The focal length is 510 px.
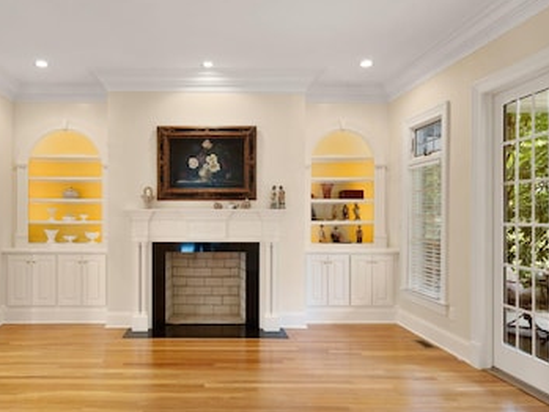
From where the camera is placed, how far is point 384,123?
6.48 meters

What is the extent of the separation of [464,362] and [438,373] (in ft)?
1.39

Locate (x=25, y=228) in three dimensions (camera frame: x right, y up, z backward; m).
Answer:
(-3.08, -0.28, -6.10)

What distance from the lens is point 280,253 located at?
5923mm

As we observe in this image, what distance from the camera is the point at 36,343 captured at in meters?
4.99

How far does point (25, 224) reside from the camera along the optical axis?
6110mm

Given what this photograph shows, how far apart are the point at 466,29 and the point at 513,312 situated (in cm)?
236

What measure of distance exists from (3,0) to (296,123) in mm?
3258

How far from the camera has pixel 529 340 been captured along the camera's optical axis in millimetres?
3992

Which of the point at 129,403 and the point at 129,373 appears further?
the point at 129,373

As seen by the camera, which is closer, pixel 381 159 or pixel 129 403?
pixel 129 403

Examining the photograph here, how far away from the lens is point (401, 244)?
6119 mm

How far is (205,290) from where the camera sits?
20.0ft

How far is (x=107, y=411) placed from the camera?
3.33m

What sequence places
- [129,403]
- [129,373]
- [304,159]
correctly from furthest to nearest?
[304,159]
[129,373]
[129,403]

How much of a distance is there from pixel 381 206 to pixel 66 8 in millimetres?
4186

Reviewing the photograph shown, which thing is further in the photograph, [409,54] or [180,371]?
[409,54]

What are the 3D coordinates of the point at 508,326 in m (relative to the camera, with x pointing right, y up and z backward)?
(1.86, -0.96, -4.25)

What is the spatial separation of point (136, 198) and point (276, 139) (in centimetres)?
175

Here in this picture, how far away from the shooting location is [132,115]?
18.8 feet

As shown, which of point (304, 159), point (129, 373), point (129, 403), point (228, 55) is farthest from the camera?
point (304, 159)

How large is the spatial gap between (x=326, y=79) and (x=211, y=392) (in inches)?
151

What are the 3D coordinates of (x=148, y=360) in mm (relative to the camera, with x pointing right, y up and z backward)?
(-1128, -1378, -4488)
